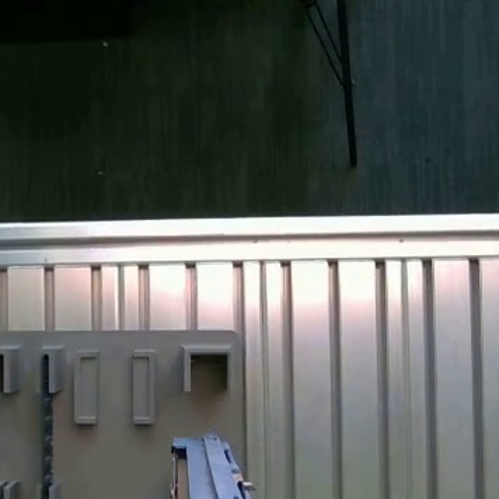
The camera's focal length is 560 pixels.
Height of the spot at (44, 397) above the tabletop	1.1 inches.
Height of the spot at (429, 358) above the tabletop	0.0 inches.
